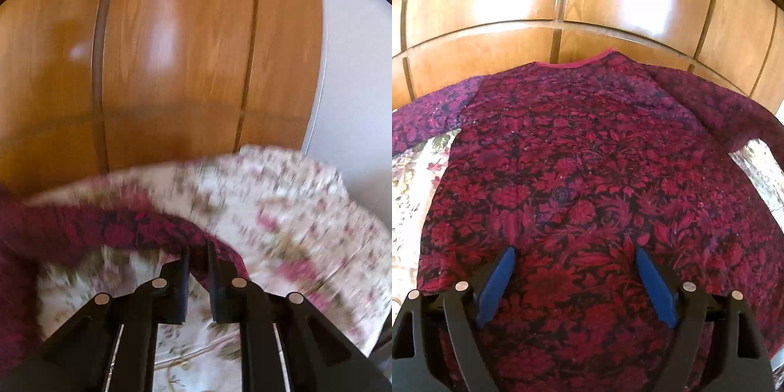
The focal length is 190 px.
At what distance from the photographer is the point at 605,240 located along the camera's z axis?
0.380 ft

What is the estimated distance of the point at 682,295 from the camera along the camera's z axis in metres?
0.066

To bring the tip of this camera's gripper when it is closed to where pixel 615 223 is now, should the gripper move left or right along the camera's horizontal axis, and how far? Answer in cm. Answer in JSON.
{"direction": "right", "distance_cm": 2.8}

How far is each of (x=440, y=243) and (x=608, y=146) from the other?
6.45 inches

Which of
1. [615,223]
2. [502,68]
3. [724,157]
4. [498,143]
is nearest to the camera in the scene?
[615,223]

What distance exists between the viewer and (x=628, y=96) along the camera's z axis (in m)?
0.253

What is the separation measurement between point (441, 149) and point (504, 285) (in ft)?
0.597

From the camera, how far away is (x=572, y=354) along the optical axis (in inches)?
2.69

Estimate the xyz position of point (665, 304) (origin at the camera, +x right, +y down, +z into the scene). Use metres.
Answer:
(0.036, 0.048, 0.068)

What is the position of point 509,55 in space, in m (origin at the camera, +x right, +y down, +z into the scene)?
(-0.166, -0.315, 0.295)

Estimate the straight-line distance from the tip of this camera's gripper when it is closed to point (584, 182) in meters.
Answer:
0.051

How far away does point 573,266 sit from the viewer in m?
0.102

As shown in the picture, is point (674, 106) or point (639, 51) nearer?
point (674, 106)

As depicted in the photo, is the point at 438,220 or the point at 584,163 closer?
the point at 438,220

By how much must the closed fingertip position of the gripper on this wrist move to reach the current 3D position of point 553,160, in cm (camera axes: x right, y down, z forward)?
(-2.0, -6.9, 2.2)

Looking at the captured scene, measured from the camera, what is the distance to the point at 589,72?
244 millimetres

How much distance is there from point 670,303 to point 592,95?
265 millimetres

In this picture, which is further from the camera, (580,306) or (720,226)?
(720,226)

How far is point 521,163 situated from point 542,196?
0.038 m

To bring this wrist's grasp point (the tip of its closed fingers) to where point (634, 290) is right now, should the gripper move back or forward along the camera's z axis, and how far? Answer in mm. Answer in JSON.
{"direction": "back", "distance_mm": 31}

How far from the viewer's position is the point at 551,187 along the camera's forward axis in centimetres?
13.4

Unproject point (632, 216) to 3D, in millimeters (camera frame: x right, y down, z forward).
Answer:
(32, 15, 130)

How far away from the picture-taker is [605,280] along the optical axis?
10.0 centimetres

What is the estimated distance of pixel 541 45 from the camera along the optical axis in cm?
29.9

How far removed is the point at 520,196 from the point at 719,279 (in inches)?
6.51

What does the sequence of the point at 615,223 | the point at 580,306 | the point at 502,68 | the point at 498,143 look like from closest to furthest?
the point at 580,306 < the point at 615,223 < the point at 498,143 < the point at 502,68

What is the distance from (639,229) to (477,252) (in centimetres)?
10.8
